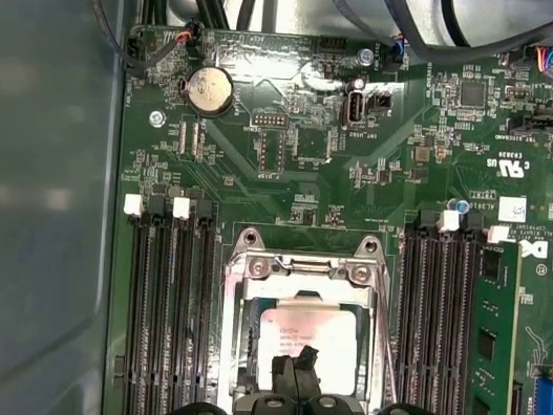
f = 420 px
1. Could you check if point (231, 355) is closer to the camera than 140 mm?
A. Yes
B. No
B
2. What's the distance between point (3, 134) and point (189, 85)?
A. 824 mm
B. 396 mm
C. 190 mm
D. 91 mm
D
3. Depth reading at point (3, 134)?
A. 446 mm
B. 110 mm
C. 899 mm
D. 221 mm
B
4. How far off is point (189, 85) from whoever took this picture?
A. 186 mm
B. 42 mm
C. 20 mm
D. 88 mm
A
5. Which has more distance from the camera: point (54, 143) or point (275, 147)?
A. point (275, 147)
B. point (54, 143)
A
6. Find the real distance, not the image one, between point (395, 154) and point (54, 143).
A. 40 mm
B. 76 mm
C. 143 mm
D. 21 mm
C
